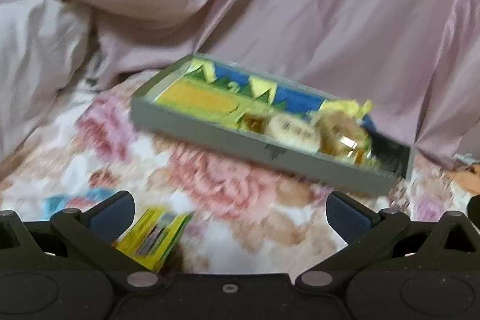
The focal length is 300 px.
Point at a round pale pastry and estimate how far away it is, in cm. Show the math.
Pixel: (289, 130)
Edges: (266, 120), (320, 144)
Apparent size = √((320 − 266)² + (144 − 120)²) = 59 px
Physical size ≈ 7.7 cm
Depth = focal length × physical size / apparent size = 300 × 7.7 / 59 = 39.2 cm
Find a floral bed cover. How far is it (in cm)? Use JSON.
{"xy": [258, 220], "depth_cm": 35.8}
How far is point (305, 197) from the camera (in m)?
0.377
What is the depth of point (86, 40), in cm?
43.7
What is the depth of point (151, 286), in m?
0.057
